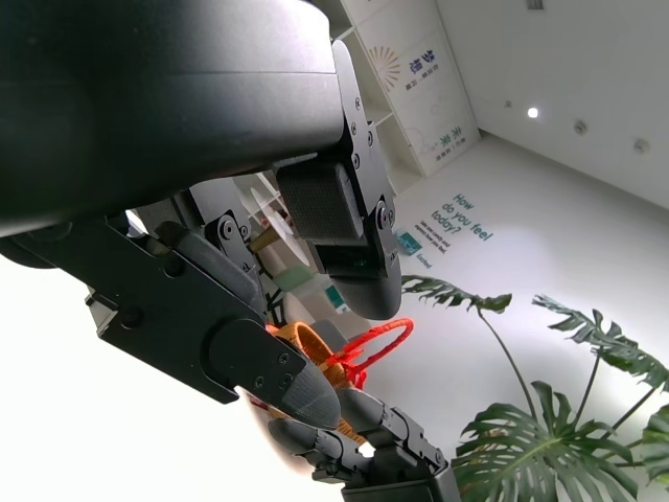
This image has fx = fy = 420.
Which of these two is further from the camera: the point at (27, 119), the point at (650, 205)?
point at (650, 205)
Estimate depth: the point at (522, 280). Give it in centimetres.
312
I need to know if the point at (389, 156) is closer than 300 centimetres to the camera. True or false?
false
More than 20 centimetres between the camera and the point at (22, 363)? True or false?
true
